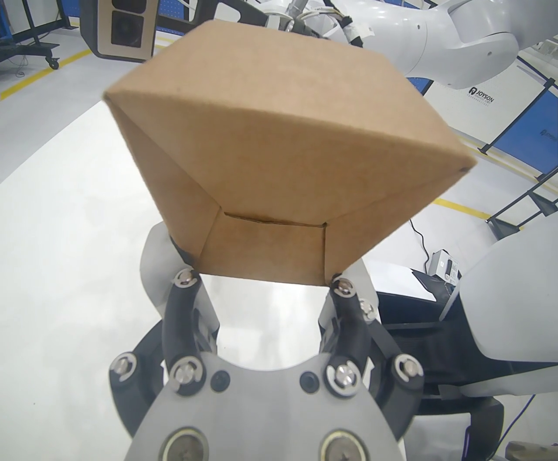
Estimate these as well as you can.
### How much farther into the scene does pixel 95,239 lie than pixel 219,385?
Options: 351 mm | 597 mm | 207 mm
207 mm

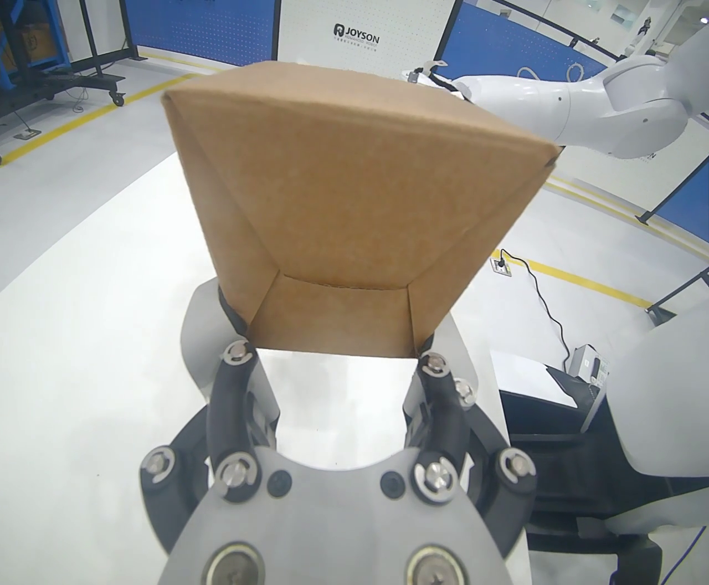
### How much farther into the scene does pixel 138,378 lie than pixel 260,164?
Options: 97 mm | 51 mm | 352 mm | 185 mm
185 mm

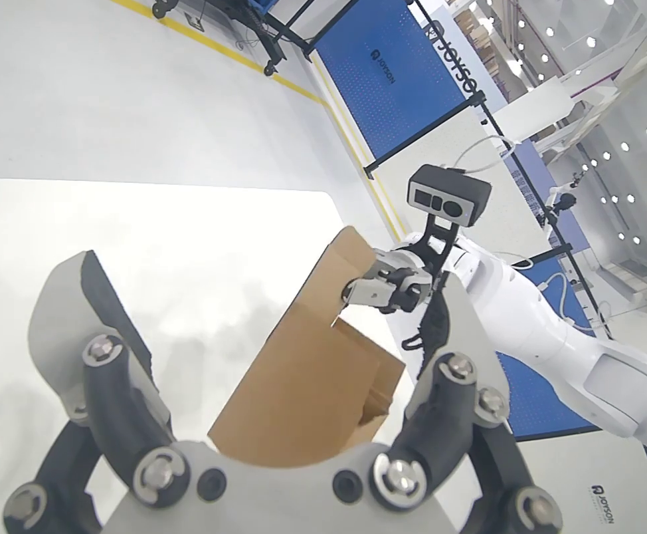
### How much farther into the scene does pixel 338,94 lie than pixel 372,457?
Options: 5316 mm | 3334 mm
3334 mm

